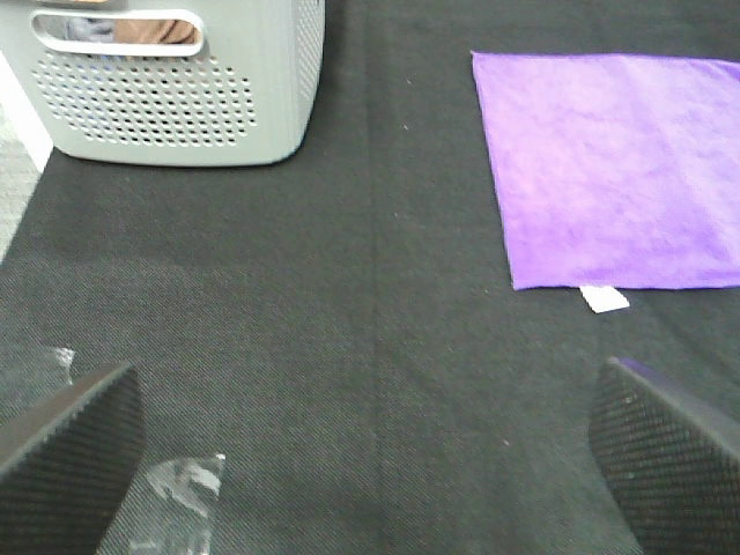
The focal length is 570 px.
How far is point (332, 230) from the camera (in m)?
0.379
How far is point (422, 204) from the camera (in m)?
0.396
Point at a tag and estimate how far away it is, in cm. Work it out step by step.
Location: (605, 300)
Edges: (585, 299), (626, 299)
Size in the image = 626 - 585 = 41 px
Physical size ≈ 2.5 cm
Depth = focal length * physical size / size in the image = 570 * 2.5 / 41 = 34.8 cm
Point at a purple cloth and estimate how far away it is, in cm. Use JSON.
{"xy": [615, 147], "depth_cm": 43.4}
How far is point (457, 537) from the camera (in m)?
0.266
